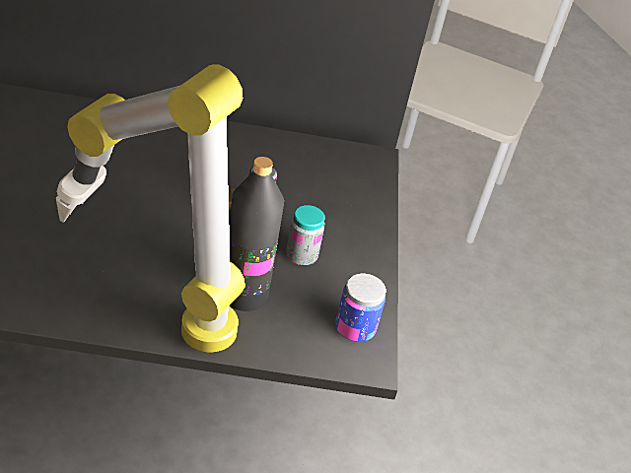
Operator: What's the depth of the bottle near (255, 234) in this frame?
Robot: about 152 cm
Operator: What depth would a depth sensor at the camera report for the spot at (33, 176)?
Robot: about 183 cm
Operator: Please tell me the depth of the jar near (306, 235) as seen from the camera.
Robot: about 170 cm
Operator: Not the pixel distance, the real one: how far is the bottle near (255, 234) from the jar near (306, 235)?
Robot: about 20 cm
Operator: between the spot at (265, 171) and the spot at (583, 369) which is further from camera
Robot: the spot at (583, 369)
Operator: Work out whether the spot at (305, 172) or the spot at (587, 254) is the more distant one.
Robot: the spot at (587, 254)
Operator: Work out how far the spot at (259, 166) is from the camera's viewpoint.
Robot: about 146 cm
Operator: Where along the depth axis is the spot at (361, 302), counting from the camera?
Robot: about 156 cm
